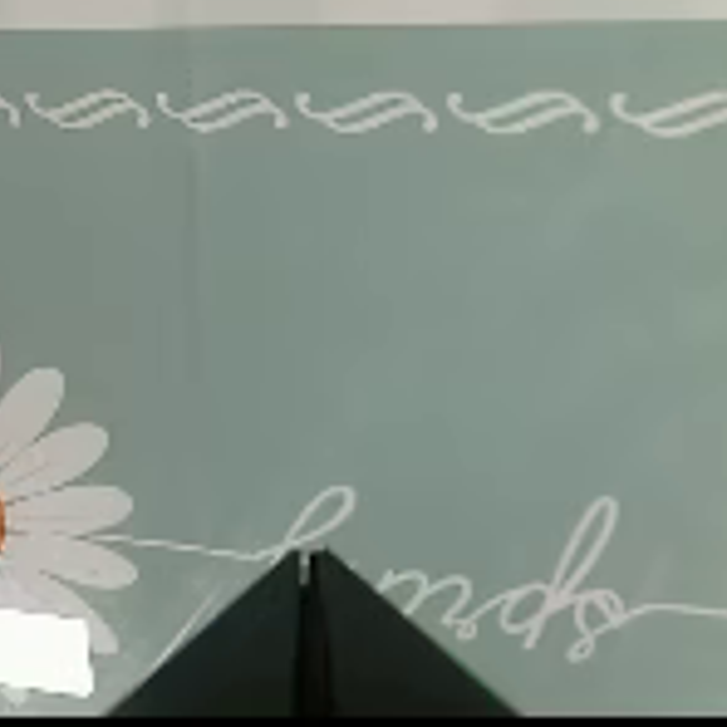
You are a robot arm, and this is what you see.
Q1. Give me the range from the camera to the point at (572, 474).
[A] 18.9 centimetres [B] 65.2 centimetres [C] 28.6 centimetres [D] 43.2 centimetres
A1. C

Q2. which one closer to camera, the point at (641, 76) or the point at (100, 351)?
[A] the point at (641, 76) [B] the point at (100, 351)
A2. A

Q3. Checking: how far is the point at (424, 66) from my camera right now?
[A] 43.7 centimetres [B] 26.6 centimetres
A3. B

